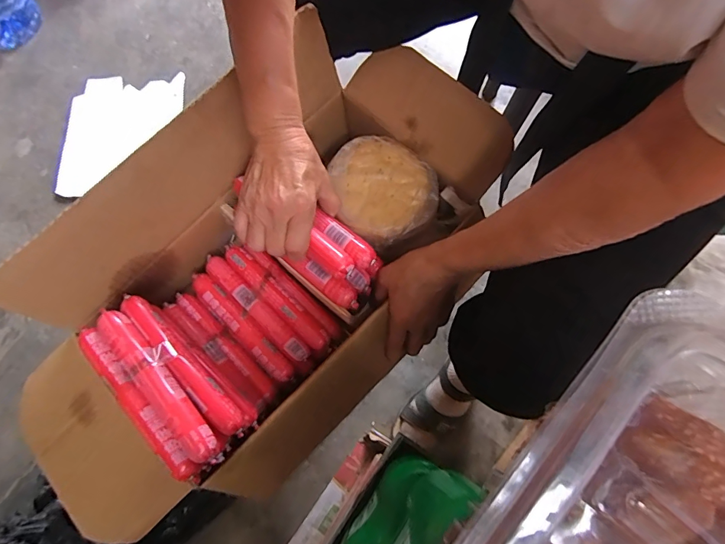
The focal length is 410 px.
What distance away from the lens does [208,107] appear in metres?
0.379

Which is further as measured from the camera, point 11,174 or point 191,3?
point 191,3

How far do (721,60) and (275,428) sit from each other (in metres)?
0.414

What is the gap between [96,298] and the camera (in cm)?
41.8

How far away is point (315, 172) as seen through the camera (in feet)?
1.237

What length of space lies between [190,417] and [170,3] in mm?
1121

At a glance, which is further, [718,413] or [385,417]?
[385,417]

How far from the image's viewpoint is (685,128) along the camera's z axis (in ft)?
0.727

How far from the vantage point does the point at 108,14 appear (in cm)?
102.8

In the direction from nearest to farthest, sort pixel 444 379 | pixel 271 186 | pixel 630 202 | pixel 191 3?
pixel 630 202, pixel 271 186, pixel 444 379, pixel 191 3

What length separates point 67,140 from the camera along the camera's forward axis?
90.6cm

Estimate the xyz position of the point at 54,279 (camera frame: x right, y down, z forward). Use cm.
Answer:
(-27.8, 0.7, 36.7)

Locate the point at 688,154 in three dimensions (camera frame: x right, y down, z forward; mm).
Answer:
(178, -65, 222)

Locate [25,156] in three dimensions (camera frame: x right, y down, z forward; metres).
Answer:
(-0.761, -0.260, 0.918)

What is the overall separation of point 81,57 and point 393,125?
3.194ft

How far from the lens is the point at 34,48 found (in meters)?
1.031

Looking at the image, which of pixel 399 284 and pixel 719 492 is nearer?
pixel 719 492

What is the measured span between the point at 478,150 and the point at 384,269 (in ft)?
0.538

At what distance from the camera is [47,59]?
1020 mm

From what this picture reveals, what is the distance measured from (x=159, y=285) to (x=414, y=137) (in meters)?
0.345

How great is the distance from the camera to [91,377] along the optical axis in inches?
15.87

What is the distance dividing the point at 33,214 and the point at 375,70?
825mm

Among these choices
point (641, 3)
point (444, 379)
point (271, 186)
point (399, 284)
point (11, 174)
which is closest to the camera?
point (641, 3)
